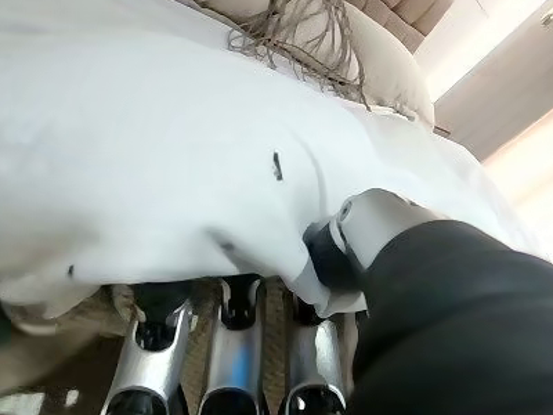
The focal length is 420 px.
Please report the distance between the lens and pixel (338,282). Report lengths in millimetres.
Looks like 97 millimetres.
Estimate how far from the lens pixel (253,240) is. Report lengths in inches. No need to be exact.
About 3 inches from the camera.
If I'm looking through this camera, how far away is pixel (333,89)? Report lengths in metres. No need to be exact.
Approximately 1.25 metres.
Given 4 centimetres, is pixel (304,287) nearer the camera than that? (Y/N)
N.
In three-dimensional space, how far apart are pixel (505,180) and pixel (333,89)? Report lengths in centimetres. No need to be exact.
Looks like 209 centimetres.
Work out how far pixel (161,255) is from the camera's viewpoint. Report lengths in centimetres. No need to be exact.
Depth: 8 centimetres.
